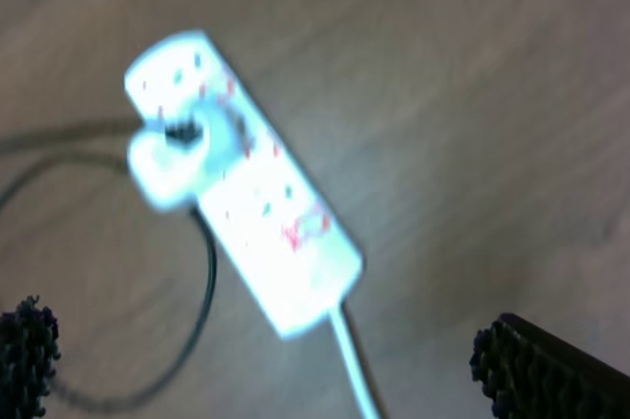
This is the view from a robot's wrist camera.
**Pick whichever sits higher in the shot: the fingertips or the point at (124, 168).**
the point at (124, 168)

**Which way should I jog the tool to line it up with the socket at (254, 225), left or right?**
left

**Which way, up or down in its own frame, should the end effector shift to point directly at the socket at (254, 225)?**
down

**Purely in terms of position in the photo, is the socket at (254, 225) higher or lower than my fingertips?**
higher

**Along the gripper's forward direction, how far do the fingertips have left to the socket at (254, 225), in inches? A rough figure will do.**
6 inches

